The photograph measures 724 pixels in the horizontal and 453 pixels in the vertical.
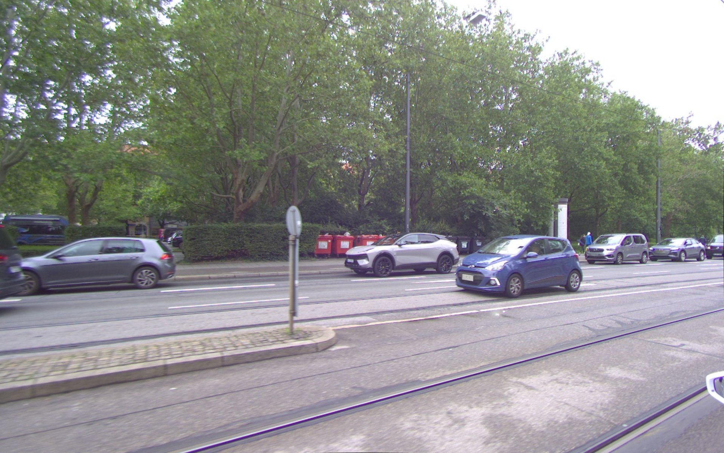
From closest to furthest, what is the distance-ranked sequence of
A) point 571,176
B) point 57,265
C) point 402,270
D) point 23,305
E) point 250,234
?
point 23,305, point 57,265, point 402,270, point 250,234, point 571,176

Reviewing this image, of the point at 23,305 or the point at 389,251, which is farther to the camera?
the point at 389,251

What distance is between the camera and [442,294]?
29.0 ft

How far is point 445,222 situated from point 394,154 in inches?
424

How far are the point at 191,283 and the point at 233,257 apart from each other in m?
7.49

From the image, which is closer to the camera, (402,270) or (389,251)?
(389,251)

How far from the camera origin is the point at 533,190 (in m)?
31.4

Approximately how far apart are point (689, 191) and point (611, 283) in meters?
56.5

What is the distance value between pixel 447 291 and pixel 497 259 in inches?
56.3

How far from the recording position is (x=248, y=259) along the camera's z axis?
18155 mm

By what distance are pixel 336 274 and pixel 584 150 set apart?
2847 centimetres

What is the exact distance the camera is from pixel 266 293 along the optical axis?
353 inches

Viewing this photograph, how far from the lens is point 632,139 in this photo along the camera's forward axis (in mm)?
35269

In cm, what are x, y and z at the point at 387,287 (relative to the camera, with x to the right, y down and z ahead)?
(63, 153, 1017)

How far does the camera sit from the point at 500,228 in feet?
91.9

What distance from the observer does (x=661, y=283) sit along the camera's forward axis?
11.4 meters

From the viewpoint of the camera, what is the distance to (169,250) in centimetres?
1087

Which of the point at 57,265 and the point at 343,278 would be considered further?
the point at 343,278

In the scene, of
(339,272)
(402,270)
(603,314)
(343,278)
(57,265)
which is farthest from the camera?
(402,270)

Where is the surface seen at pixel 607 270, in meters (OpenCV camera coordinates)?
(10.02, 1.64, 15.31)

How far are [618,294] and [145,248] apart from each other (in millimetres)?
12350

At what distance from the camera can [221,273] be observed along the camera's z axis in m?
13.9

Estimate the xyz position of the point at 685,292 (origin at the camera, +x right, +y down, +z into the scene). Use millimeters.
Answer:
(8174, 1557, 9463)
